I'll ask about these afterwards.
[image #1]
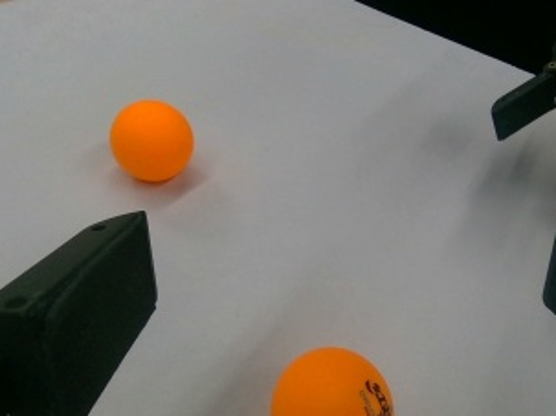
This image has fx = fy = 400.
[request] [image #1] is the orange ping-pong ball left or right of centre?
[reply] Left
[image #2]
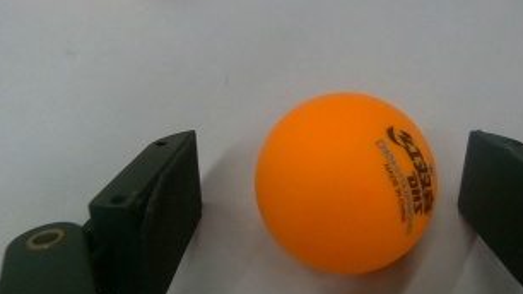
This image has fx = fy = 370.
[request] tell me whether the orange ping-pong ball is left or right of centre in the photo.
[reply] Right
